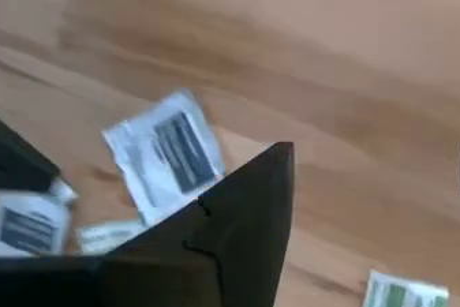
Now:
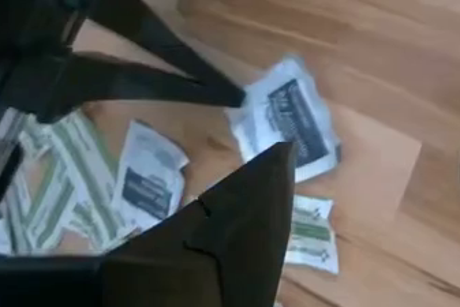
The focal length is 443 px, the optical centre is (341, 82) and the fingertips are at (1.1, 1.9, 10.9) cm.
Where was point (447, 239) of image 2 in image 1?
[327, 242]
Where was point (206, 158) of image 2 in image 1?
[93, 191]
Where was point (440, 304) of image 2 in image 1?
[324, 301]
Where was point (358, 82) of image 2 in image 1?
[248, 114]
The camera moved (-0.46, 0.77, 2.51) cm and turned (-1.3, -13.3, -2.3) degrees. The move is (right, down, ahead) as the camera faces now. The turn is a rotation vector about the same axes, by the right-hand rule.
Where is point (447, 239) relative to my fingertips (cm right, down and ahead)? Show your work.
Match in image 1: (327, 242)
Lens distortion: small
With the camera's turn undone = (327, 242) rotated by (1.3, 13.3, 2.3) degrees = (424, 235)
Disparity in x = 424 - 447 = -23 px
Pixels from centre = 424 - 341 = 83 px
Depth = (focal length * move right - pixels from centre * move ahead) / disparity = (443 * (-0.46) - 83 * 2.51) / (-23) = (-203.78 - 208.33) / (-23) = -412.11 / (-23) = 17.9 cm
Right of the camera = (x - centre x) * depth / focal length = (447 - 341) * 17.9 / 443 = 4.3 cm
Down from the camera = (y - centre y) * depth / focal length = (239 - 82) * 17.9 / 443 = 6.3 cm
From the fingertips = (right, down, depth) - fingertips = (4.3, 6.3, 17.9) - (1.1, 1.9, 10.9) = (3.2, 4.4, 7.0) cm
If I closed now, would that point be between the fingertips? no
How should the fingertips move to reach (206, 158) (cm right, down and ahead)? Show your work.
Match in image 1: (93, 191)
Lens distortion: small
With the camera's turn undone = (93, 191) rotated by (1.3, 13.3, 2.3) degrees = (212, 164)
Disparity in x = 212 - 206 = 6 px, too small to triangulate
Depth: about 22.8 cm
Right of the camera = (x - centre x) * depth / focal length = (206 - 341) * 22.8 / 443 = -6.9 cm
Down from the camera = (y - centre y) * depth / focal length = (158 - 82) * 22.8 / 443 = 3.9 cm
From the fingertips = (right, down, depth) - fingertips = (-6.9, 3.9, 22.8) - (1.1, 1.9, 10.9) = (-8.0, 2.0, 11.9) cm
If I closed now, would that point be between the fingertips? no
